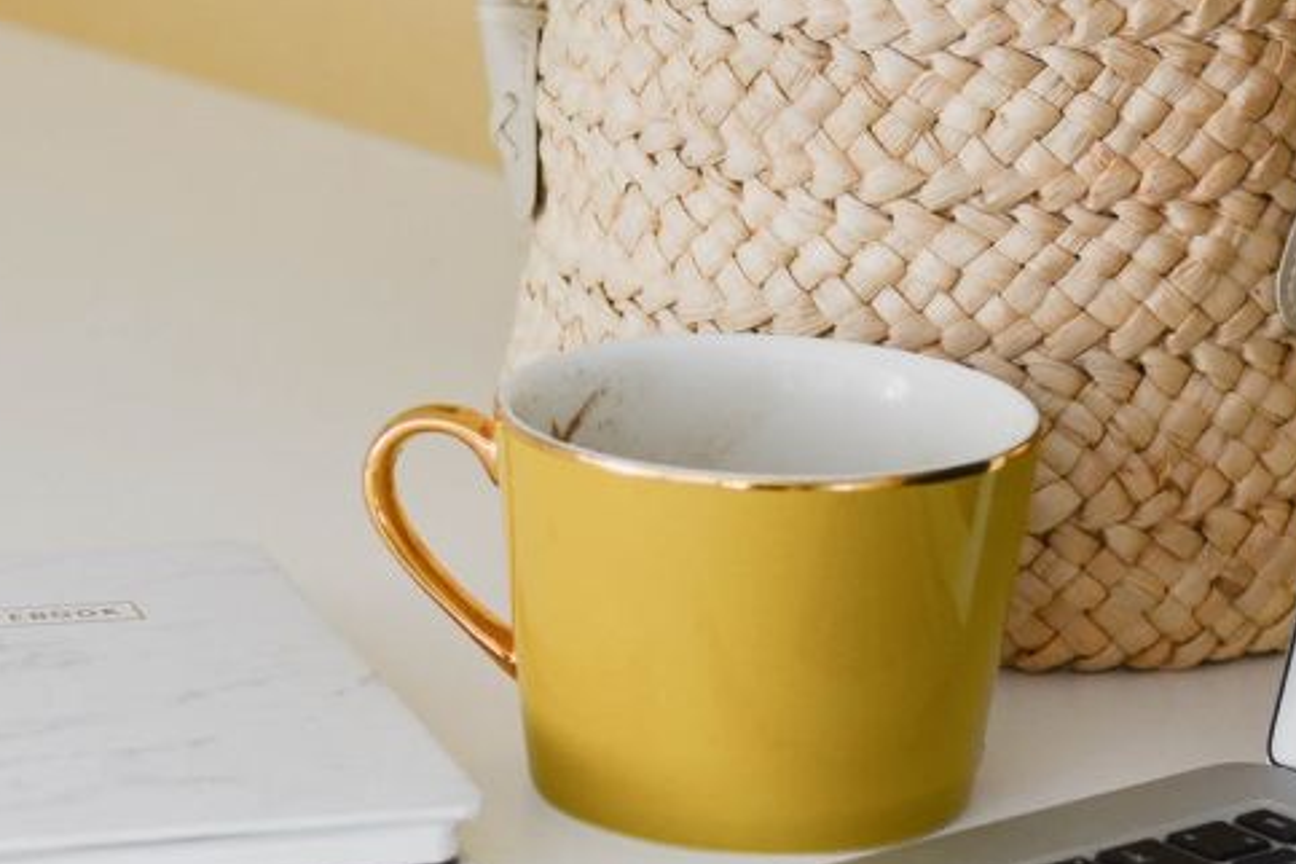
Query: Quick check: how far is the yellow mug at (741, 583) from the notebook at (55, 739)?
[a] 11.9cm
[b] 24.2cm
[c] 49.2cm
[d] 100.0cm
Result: a
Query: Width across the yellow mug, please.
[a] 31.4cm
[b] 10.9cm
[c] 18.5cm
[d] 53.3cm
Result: b
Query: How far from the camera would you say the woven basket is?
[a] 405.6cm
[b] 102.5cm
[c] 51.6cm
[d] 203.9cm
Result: b
